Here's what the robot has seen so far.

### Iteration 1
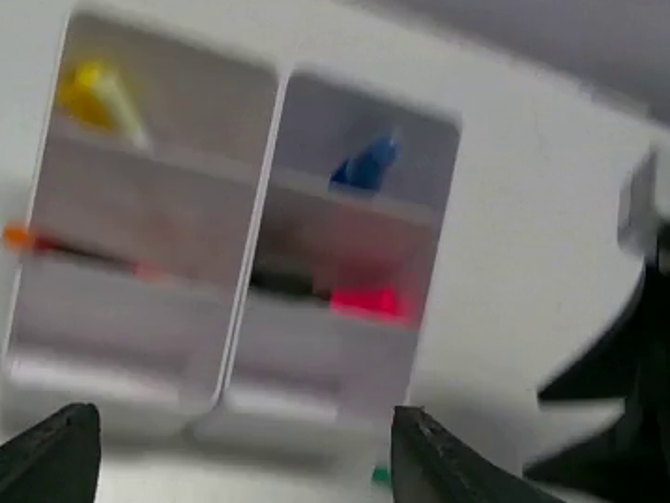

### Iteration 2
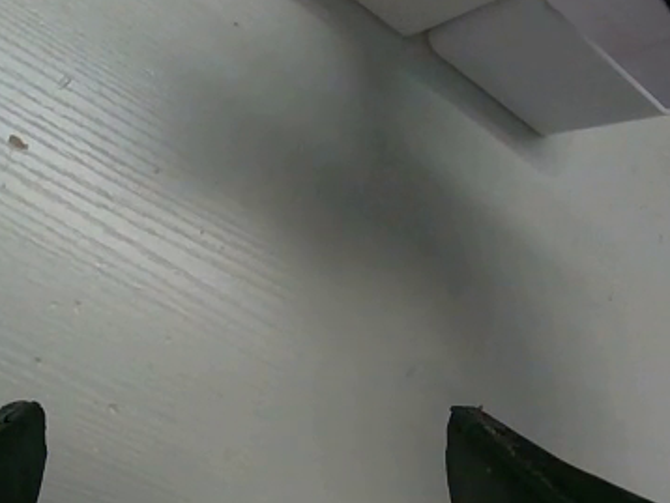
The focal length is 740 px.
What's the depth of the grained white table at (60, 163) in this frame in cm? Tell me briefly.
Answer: Roughly 27.0 centimeters.
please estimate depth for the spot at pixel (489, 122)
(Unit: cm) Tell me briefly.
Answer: The spot at pixel (489, 122) sits about 37.7 centimeters away.
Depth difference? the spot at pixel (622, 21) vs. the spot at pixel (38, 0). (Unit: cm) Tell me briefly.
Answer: Around 9.5 centimeters deeper.
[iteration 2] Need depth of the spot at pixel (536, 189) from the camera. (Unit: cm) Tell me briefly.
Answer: The depth is 39.2 centimeters.
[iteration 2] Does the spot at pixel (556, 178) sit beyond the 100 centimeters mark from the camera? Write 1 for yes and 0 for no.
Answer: 0
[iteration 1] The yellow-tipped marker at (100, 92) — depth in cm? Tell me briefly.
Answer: It's about 33.1 centimeters away.
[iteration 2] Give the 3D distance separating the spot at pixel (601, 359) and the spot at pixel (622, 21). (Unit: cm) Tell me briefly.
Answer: roughly 17.5 centimeters
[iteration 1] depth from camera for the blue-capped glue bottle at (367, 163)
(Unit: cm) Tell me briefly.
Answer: About 35.8 centimeters.
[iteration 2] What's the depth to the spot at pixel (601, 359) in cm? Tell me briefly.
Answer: Close to 41.7 centimeters.
